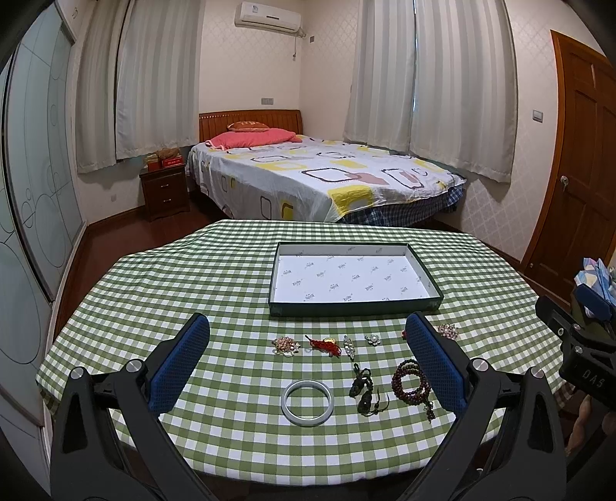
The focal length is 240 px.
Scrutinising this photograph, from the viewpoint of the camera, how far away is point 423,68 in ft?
4.533

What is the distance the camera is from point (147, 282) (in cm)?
45.4

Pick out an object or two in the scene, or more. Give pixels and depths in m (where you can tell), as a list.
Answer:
- red knotted charm (323,344): 0.344 m
- small crystal pin (349,345): 0.353 m
- pale jade bangle (307,396)
- pearl flower (373,339): 0.358 m
- dark corded pendant (364,389): 0.283 m
- table (162,293): 0.432 m

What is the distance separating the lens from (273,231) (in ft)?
2.384

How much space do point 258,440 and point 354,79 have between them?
2619mm

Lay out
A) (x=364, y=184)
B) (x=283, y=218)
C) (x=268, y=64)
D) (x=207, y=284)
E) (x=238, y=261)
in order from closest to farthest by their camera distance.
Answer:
(x=207, y=284) < (x=238, y=261) < (x=364, y=184) < (x=283, y=218) < (x=268, y=64)

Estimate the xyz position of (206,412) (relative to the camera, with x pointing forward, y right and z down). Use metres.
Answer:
(0.237, -0.135, 0.217)

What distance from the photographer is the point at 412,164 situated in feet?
5.106

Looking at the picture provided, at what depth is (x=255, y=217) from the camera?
48.83 inches

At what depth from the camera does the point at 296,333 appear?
376 mm

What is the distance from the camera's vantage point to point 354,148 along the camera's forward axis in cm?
202.5

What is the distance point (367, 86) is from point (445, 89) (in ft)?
2.702

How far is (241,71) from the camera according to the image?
2.145 meters

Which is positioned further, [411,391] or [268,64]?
[268,64]

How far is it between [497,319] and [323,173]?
0.906m

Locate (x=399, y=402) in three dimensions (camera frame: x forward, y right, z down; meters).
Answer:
(0.261, 0.127, 0.213)

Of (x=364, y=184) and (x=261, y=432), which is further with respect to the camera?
(x=364, y=184)

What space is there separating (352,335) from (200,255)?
1.388 ft
